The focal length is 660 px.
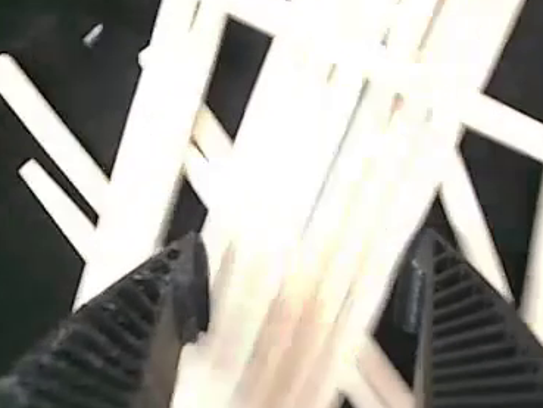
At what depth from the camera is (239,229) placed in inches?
5.27

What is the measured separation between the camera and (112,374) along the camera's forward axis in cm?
9.9

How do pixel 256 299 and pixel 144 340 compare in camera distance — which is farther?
pixel 256 299

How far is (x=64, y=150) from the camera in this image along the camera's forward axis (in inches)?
5.14

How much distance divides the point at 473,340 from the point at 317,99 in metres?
0.053

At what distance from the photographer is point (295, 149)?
0.130 metres

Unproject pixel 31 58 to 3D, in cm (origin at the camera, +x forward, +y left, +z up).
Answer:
(12.7, 4.6, 2.8)

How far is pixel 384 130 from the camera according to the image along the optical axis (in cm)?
12.9

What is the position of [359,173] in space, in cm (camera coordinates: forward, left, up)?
(13.1, -1.7, 0.6)

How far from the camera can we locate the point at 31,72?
12.8 centimetres

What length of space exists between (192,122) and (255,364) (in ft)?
0.172

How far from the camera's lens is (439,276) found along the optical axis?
0.393 feet

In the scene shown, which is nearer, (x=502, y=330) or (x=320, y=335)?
(x=502, y=330)

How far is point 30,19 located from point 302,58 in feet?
0.168

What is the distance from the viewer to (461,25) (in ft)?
0.405

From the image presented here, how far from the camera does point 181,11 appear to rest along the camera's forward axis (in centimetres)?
12.3

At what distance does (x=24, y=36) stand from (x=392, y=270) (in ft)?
0.277

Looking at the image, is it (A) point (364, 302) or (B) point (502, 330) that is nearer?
(B) point (502, 330)

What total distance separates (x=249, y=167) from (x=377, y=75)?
30 mm

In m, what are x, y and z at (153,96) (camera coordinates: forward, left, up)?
(0.127, 0.023, 0.021)
